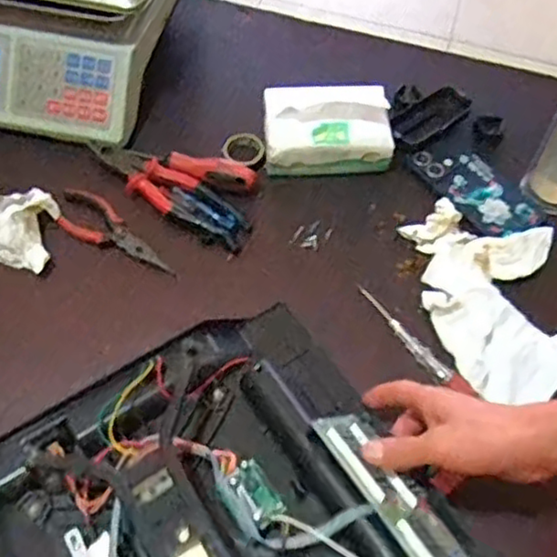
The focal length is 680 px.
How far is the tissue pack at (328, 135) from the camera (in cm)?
76.7
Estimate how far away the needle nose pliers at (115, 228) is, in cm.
70.8
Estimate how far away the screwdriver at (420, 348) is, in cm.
66.1
